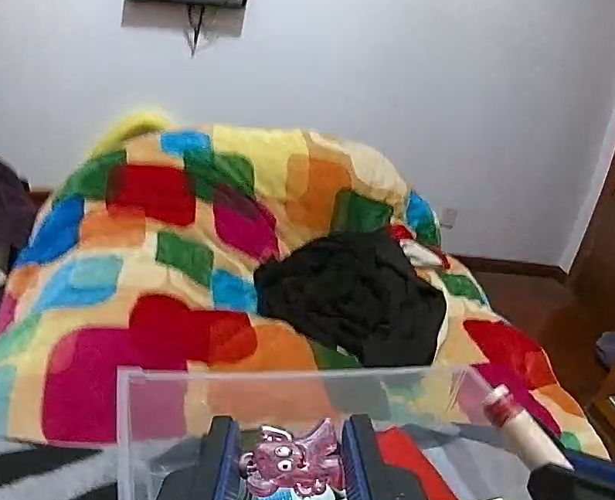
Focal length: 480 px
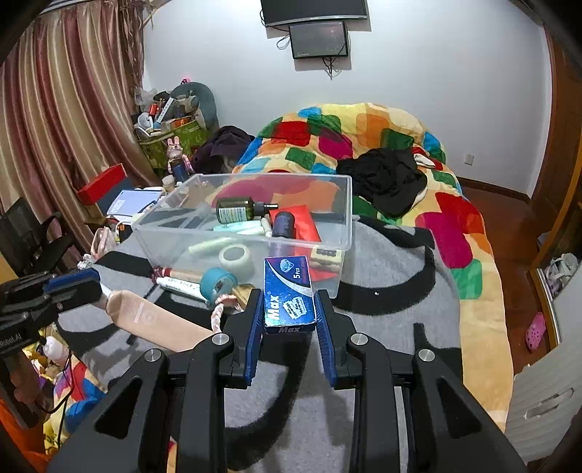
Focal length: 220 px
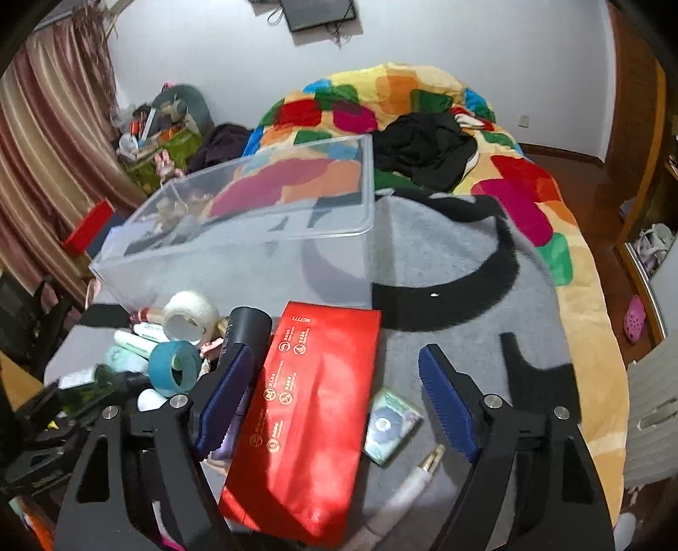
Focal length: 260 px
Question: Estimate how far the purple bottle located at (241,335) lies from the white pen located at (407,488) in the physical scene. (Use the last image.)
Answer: ~0.1 m

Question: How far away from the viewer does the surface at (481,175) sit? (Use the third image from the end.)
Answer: ~2.1 m

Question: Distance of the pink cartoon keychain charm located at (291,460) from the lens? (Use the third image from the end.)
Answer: ~0.1 m

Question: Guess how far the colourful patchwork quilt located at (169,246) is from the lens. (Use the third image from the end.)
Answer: ~0.7 m

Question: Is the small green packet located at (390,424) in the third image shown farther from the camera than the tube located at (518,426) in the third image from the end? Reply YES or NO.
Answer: NO

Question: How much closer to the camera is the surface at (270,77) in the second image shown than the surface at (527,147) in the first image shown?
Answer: 0.6 m

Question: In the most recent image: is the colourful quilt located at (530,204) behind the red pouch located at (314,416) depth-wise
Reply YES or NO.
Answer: YES

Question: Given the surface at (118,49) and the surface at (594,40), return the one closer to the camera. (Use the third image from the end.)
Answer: the surface at (118,49)

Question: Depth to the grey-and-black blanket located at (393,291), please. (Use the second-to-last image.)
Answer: ~0.2 m

